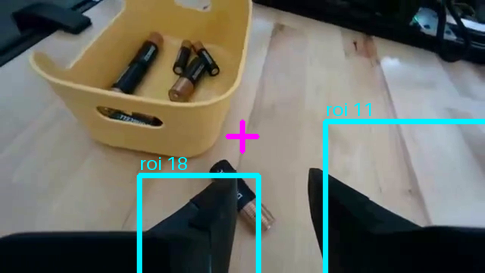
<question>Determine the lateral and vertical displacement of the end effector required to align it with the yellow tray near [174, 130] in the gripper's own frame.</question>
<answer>left 49 mm, up 11 mm</answer>
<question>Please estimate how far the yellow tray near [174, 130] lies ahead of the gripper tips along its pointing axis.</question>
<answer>about 34 mm</answer>
